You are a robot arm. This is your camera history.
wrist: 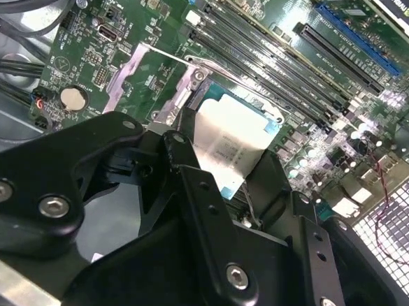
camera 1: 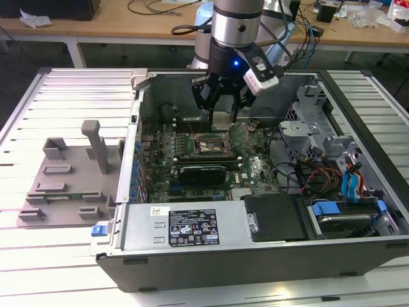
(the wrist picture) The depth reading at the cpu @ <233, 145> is 147mm.
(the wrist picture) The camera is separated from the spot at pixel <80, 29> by 214mm.
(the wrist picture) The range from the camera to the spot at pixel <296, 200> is 115mm.
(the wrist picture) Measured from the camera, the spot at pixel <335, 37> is 218mm away.
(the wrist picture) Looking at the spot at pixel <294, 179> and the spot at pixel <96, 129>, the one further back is the spot at pixel <294, 179>.
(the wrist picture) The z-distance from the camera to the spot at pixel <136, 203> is 246mm.
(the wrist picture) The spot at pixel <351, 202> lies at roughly 262mm from the camera.
